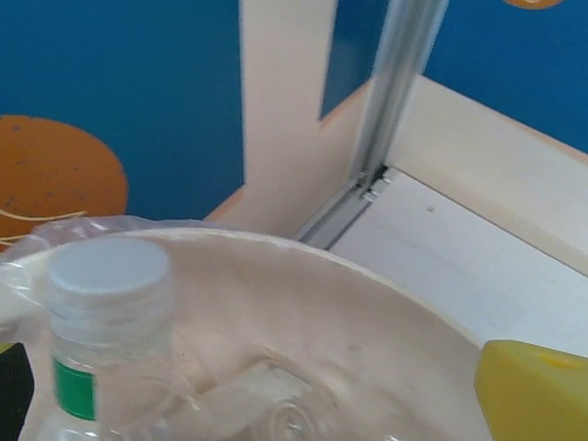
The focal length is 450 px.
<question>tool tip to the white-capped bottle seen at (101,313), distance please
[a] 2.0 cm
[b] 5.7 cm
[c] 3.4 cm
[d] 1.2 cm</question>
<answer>b</answer>
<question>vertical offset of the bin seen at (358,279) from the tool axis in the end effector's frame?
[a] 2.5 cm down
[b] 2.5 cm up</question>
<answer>a</answer>
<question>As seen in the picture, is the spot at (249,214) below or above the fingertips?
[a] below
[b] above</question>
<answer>b</answer>
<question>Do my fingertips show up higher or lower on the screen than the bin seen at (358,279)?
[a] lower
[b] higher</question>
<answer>a</answer>
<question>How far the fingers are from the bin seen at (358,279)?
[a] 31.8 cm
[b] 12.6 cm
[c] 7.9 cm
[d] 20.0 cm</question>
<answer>c</answer>
